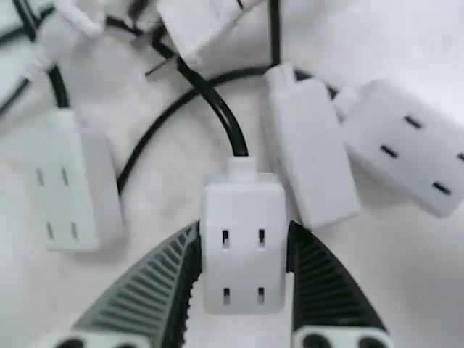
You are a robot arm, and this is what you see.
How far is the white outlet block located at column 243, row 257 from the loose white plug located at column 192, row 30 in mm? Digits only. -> 76
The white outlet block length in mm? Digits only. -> 54
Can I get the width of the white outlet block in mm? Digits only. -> 28
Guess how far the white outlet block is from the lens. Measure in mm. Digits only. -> 109
